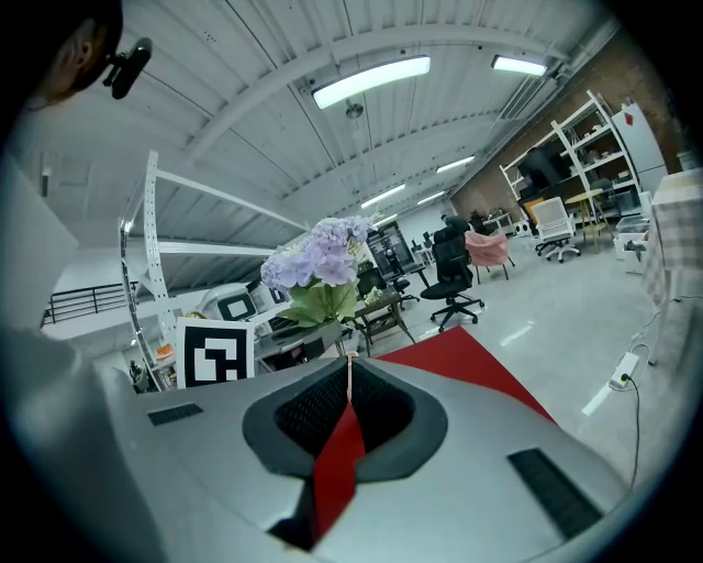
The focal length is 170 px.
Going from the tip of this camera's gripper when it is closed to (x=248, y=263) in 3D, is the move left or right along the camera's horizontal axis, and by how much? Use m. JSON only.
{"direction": "left", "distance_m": 0.793}

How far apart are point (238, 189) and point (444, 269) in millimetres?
2947

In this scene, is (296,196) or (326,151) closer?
(326,151)

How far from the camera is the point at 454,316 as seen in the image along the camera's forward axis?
5.933 ft

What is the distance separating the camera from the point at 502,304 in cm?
149.2

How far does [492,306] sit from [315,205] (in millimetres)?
3813

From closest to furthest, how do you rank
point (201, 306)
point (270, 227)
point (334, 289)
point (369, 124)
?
point (334, 289) < point (201, 306) < point (270, 227) < point (369, 124)

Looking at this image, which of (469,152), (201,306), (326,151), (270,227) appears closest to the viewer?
(201,306)

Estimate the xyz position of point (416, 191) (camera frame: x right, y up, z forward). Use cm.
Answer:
(193.3, 258.8, 448.7)

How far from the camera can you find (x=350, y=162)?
2573 mm

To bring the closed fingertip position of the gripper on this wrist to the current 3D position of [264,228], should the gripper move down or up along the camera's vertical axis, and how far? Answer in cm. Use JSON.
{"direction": "up", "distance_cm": 57.0}

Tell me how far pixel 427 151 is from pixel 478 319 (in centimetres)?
360.9

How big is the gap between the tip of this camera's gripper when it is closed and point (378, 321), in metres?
2.026

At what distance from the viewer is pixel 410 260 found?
4801 millimetres

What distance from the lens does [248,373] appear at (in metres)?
0.120

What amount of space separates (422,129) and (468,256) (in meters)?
2.397

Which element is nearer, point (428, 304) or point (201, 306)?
point (201, 306)

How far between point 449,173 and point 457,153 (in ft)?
2.888

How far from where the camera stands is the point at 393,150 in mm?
2436

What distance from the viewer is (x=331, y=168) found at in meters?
2.635

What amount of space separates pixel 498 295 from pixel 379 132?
2.914m

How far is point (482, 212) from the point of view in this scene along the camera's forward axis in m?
4.243

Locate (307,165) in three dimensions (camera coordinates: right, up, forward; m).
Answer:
(-0.723, 1.789, 2.300)

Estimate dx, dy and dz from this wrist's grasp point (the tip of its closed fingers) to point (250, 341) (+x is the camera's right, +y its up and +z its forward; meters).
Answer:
(-0.080, -0.001, 0.018)

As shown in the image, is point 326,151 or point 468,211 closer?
point 326,151

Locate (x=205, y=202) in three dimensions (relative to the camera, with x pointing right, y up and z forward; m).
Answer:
(-0.953, 0.488, 0.816)

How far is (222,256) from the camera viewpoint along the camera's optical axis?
808 millimetres
